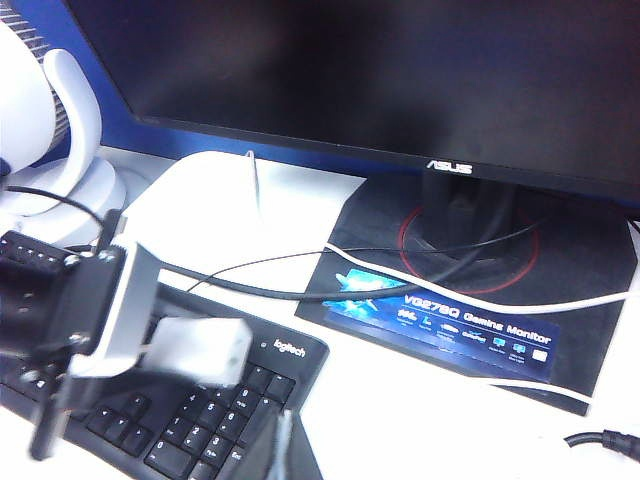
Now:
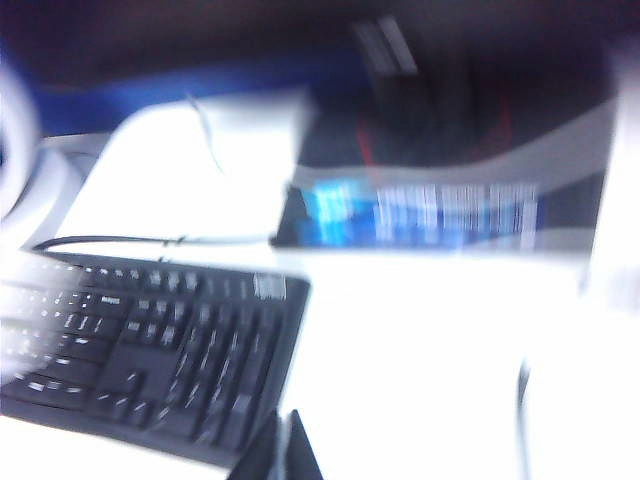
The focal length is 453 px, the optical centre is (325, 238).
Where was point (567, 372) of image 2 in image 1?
out of view
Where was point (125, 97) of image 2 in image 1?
[190, 138]
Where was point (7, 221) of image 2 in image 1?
[45, 213]
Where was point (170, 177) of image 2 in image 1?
[214, 222]
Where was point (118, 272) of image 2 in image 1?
hidden
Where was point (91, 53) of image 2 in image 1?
[199, 110]
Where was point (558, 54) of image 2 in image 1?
[590, 227]
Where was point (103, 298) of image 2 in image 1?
hidden
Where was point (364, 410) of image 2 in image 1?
out of view
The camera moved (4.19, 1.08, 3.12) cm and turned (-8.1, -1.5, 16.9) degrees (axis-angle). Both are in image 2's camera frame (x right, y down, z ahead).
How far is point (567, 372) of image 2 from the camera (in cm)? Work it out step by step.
Match in image 1: out of view, so can't triangulate
Depth ~ 25.9 cm
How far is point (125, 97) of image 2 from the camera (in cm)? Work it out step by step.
Match in image 1: (190, 138)
Lens distortion: small
Corrected for the turn = (190, 138) rotated by (8.1, 1.5, -16.9) degrees = (165, 114)
Shift in x = 165 - 125 = 40 px
Pixels from centre = 165 - 325 = -160 px
Depth = (focal length * move right - pixels from centre * move ahead) / shift = (453 * 4.19 - (-160) * 3.12) / 40 = (1898.07 - (-499.2)) / 40 = 2397.27 / 40 = 59.9 cm
